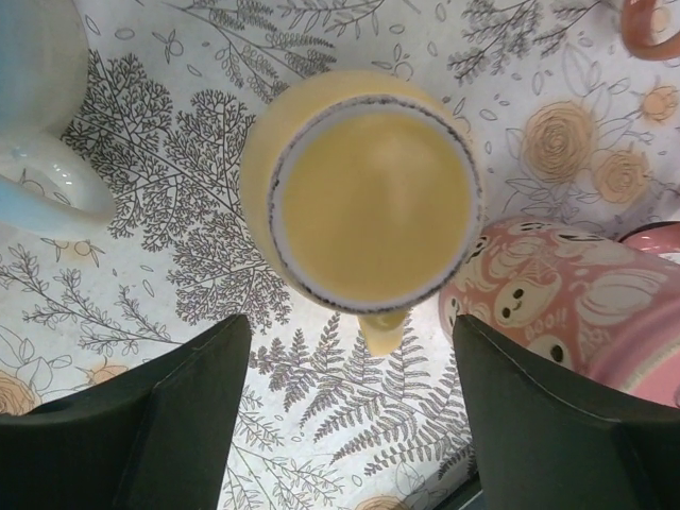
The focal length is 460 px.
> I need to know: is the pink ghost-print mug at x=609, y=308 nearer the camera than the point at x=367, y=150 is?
No.
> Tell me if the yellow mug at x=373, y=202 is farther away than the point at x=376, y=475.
No.
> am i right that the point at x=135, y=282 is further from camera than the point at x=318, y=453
No.
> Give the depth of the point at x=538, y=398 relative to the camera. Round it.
Estimated at 8cm.
